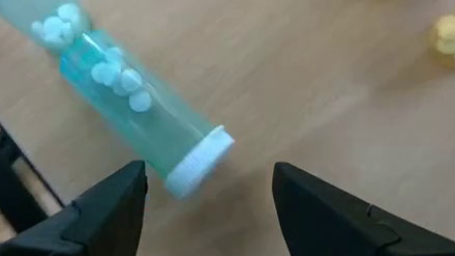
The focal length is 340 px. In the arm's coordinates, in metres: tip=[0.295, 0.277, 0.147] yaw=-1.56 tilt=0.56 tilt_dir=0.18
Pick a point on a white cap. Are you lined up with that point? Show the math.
White cap: pixel (186, 177)
Where the gripper would land: (216, 179)
Error right in the image ≈ -0.008 m
Error up in the image ≈ 0.000 m
Image right, in the arm's axes = (cos(yaw), sin(yaw)) = (cos(-1.56), sin(-1.56)) = (0.011, -1.000)
Image up, in the arm's axes = (-sin(yaw), cos(yaw)) = (1.000, 0.011)
Move = error right × image right + error up × image up = -0.008 × (0.011, -1.000) + 0.000 × (1.000, 0.011) = (0.000, 0.008) m
New position = tip + move = (0.295, 0.277) + (0.000, 0.008) = (0.295, 0.285) m
Length of the move = √(0.000² + 0.008²) = 0.008 m
Lined up (within 0.02 m)? 0.008 < 0.02, so yes
